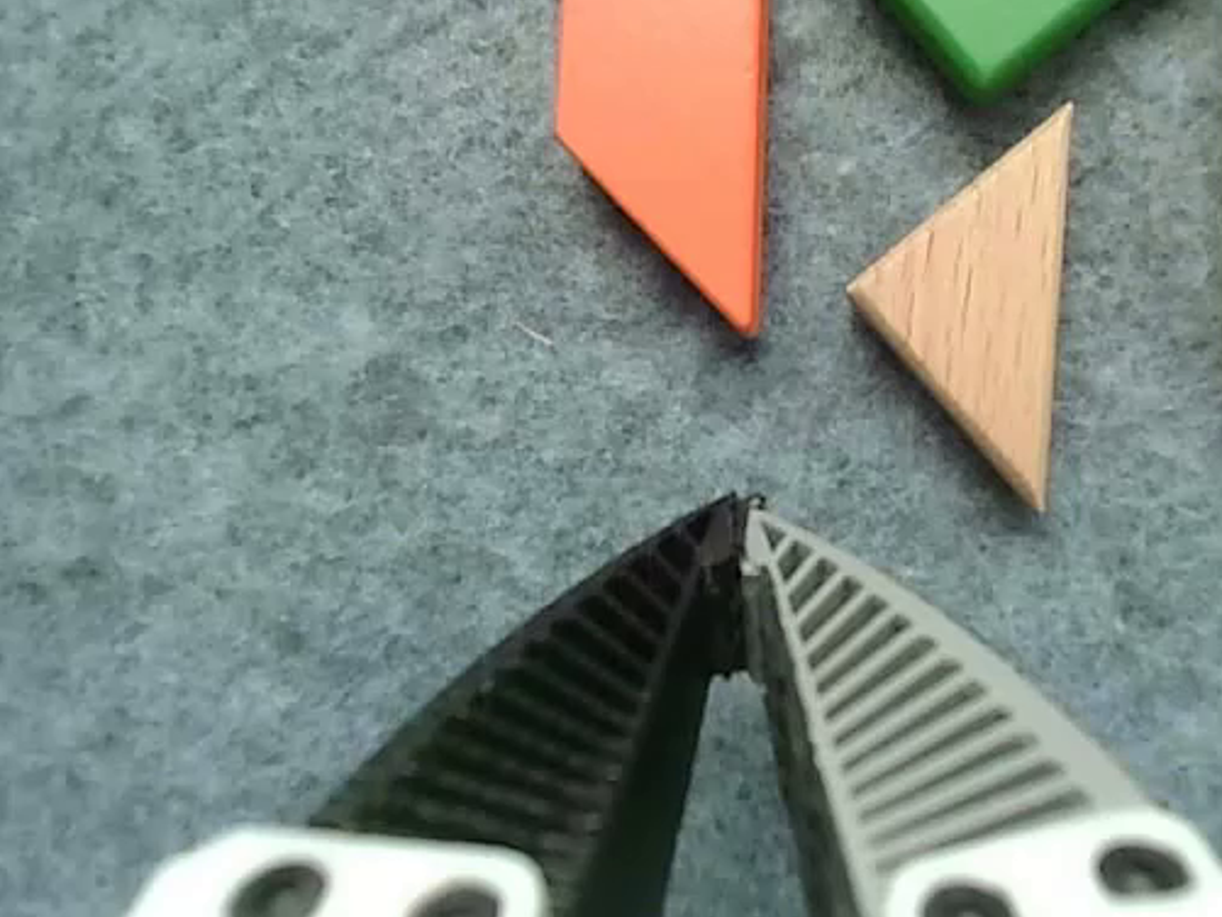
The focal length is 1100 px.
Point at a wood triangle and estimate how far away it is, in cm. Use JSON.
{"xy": [986, 306], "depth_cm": 12.9}
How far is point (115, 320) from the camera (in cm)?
14.8
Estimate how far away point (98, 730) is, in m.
0.14
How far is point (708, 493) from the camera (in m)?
0.14
